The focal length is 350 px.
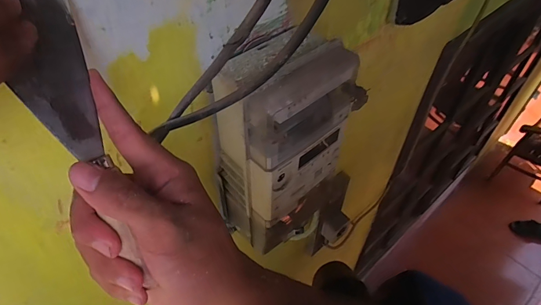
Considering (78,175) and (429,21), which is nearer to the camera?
(78,175)

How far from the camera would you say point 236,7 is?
12.62 inches

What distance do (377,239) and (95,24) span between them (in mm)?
1628

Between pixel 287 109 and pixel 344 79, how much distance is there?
7.5cm

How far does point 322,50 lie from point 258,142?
0.110 metres

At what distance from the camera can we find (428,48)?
718 mm

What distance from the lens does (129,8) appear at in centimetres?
25.5

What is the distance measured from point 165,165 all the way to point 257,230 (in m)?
0.256

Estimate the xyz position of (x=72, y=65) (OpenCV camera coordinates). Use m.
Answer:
(-0.120, -0.052, 0.208)

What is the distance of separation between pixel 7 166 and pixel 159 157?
0.134m

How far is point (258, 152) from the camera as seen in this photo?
0.341 meters

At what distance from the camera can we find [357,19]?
1.543ft

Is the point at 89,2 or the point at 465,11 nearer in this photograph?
the point at 89,2

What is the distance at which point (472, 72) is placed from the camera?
119.7cm

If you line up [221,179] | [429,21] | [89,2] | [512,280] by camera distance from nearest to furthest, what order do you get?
[89,2]
[221,179]
[429,21]
[512,280]

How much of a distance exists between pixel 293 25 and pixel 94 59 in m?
0.213

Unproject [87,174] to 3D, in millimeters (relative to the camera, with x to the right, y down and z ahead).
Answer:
(-101, 12, 191)

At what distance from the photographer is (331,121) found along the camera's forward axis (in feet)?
1.241

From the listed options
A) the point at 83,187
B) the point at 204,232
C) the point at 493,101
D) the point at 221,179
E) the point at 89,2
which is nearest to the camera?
the point at 83,187

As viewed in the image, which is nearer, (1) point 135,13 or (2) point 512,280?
(1) point 135,13

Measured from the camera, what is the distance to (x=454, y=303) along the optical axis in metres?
1.760

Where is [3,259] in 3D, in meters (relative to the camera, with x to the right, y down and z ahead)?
(-0.238, 0.096, 0.306)

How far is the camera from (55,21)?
0.670ft
